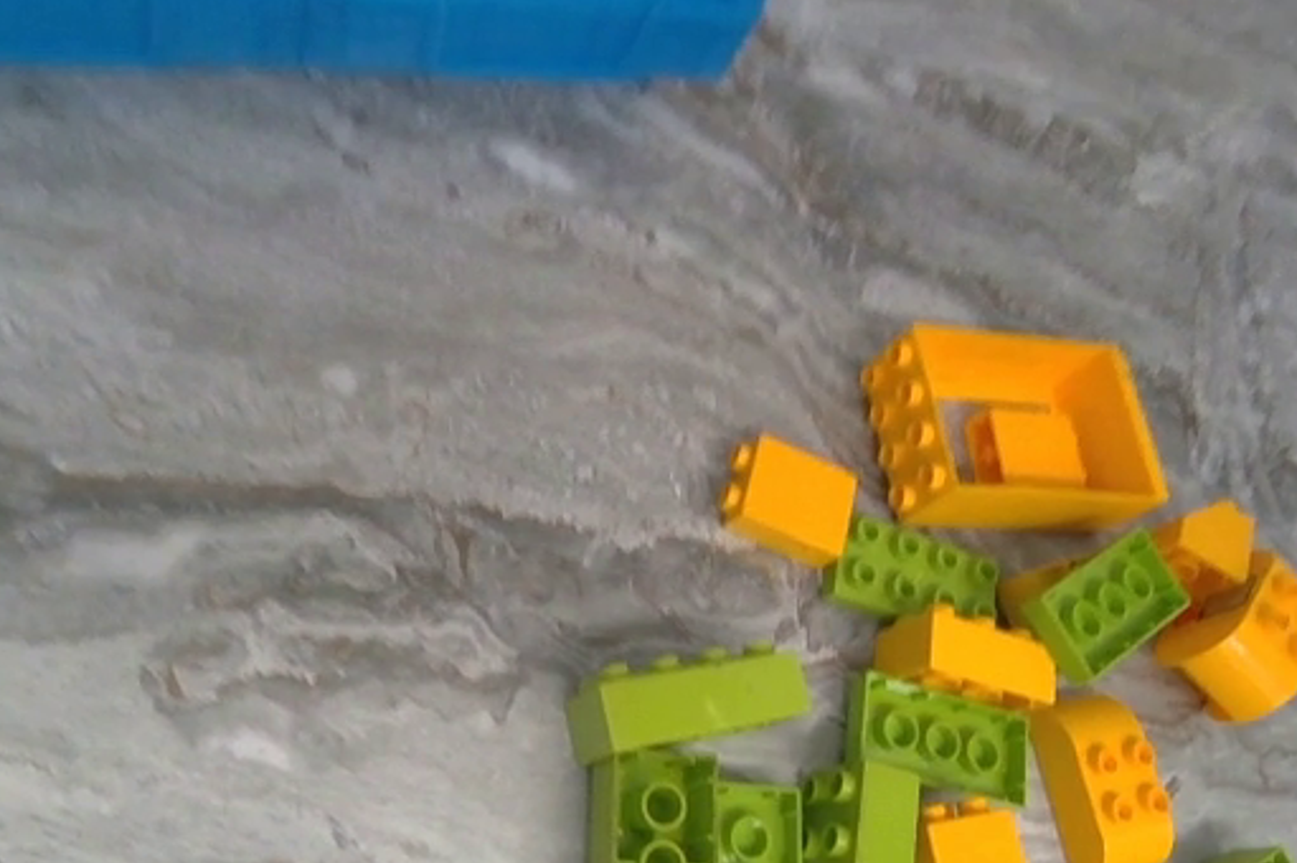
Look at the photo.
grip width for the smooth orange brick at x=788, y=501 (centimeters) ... 4.2
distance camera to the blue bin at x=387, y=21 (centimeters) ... 30.1
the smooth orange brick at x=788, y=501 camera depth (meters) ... 0.329
